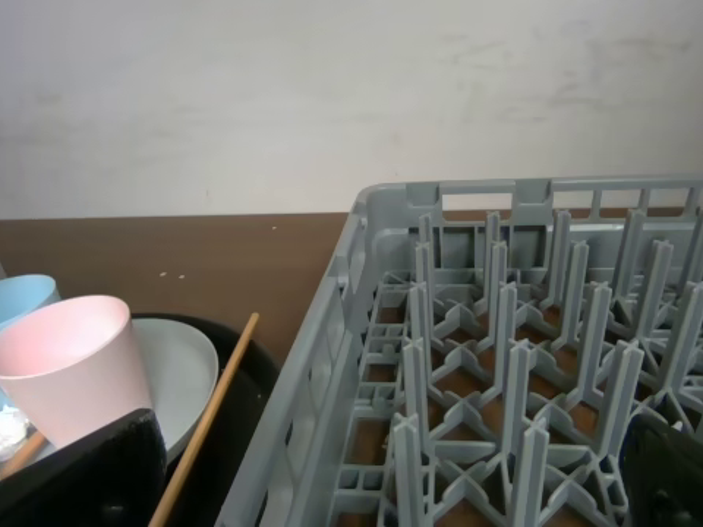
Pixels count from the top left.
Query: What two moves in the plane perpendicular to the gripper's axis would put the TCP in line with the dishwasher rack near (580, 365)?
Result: right by 13 cm, then down by 12 cm
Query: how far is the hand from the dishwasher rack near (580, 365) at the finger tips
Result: 25 cm
